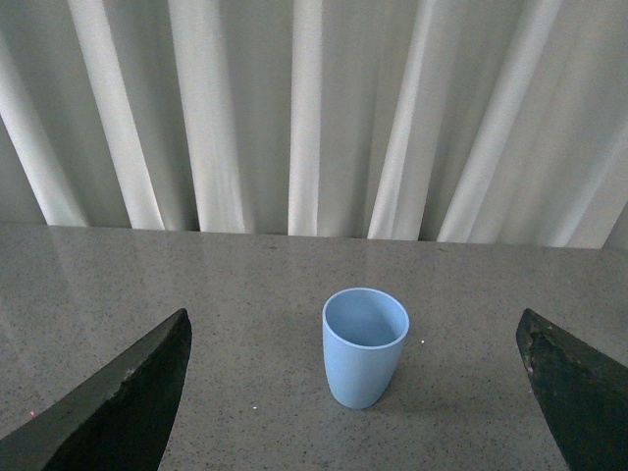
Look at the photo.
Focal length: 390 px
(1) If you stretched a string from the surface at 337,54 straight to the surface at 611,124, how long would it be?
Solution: 0.406 meters
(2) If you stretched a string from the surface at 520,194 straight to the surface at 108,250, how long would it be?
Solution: 0.675 meters
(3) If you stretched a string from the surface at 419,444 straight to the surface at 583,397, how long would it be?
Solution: 0.325 meters
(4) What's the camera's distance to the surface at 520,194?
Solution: 0.634 meters
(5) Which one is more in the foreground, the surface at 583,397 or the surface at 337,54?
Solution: the surface at 583,397
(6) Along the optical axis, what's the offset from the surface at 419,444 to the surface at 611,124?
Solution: 0.195 meters
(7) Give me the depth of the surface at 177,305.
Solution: 0.519 meters
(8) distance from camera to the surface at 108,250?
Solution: 0.629 meters
